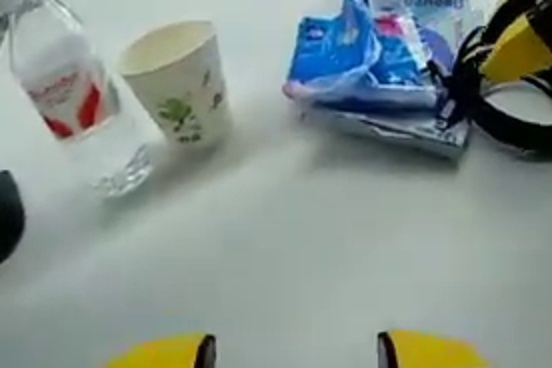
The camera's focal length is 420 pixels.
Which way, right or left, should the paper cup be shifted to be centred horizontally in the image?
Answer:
Right
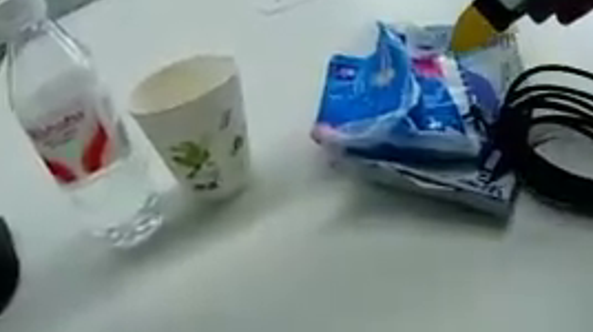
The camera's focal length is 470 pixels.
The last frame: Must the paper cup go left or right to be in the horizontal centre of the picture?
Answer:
Right
